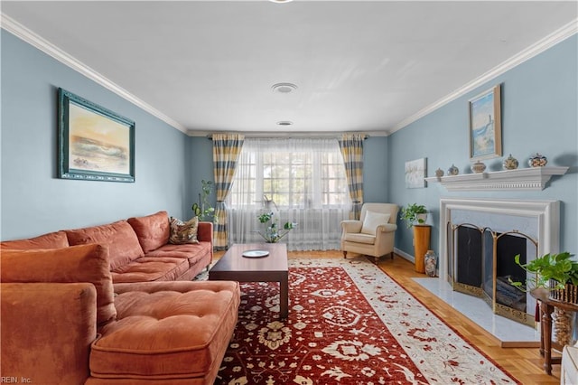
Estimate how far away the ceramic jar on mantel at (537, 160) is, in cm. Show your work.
Edge pixels: (527, 160), (548, 160)
True size ≈ 16.6 cm
Apparent size = 548 − 527 = 21 px
Focal length ≈ 280 px
Distance from the camera = focal length × true size ÷ apparent size = 280 × 16.6 ÷ 21 = 221.3 cm
